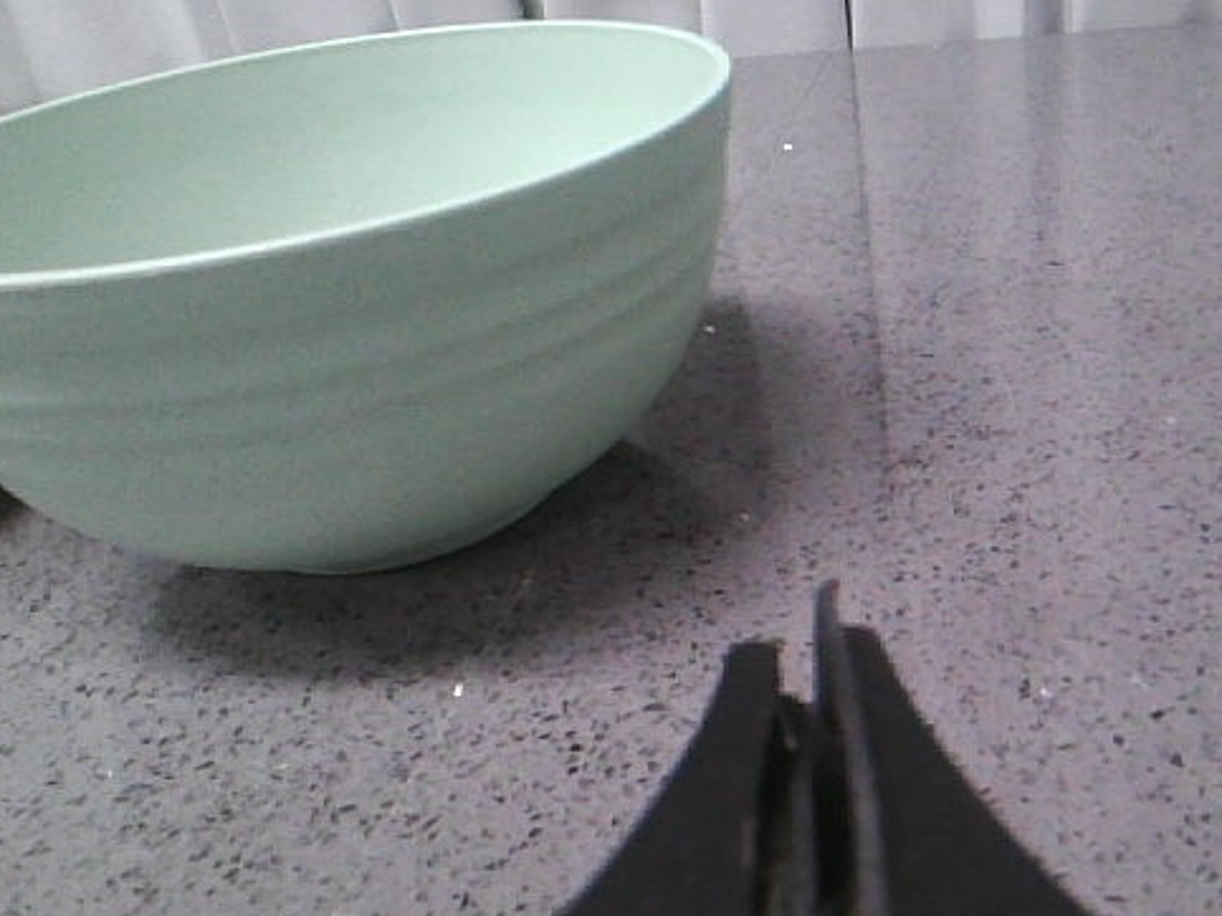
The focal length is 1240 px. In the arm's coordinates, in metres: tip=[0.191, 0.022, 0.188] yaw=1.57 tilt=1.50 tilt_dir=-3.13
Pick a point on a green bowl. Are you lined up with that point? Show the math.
Green bowl: at (340, 320)
Going straight down, the gripper lands: below the picture
Offset right in the picture ≈ -0.078 m
Offset up in the picture ≈ 0.105 m
Picture right, in the arm's axes = (cos(yaw), sin(yaw)) = (cos(1.57), sin(1.57)) = (0.001, 1.000)
Picture up, in the arm's axes = (-sin(yaw), cos(yaw)) = (-1.000, 0.001)
Move = offset right × picture right + offset up × picture up = -0.078 × (0.001, 1.000) + 0.105 × (-1.000, 0.001) = (-0.105, -0.078) m
Goal = tip + move = (0.191, 0.022) + (-0.105, -0.078) = (0.086, -0.056) m
Length of the move = √((-0.105)² + (-0.078)²) = 0.131 m
Lined up (within 0.02 m)? 0.131 ≥ 0.02, so no
